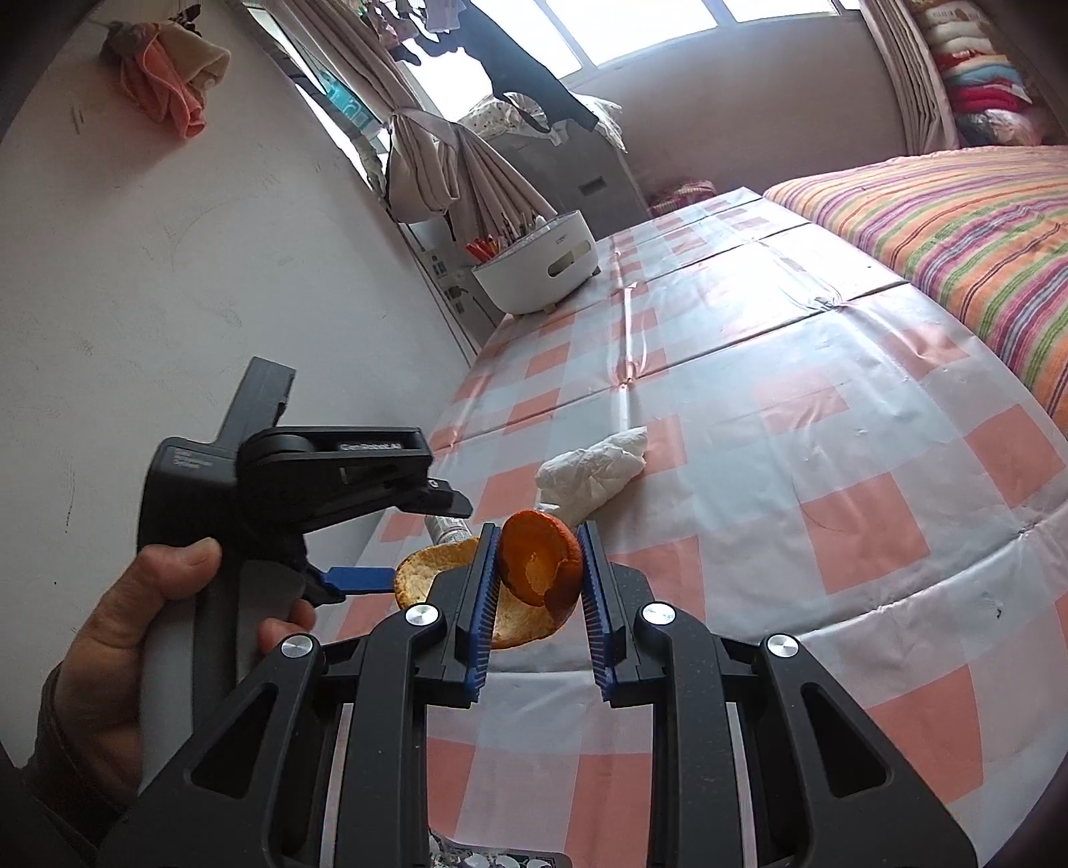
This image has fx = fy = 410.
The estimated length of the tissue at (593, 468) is 6.8 centimetres.
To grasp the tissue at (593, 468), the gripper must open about 3.5 centimetres.
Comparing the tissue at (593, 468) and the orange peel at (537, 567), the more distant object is the tissue.
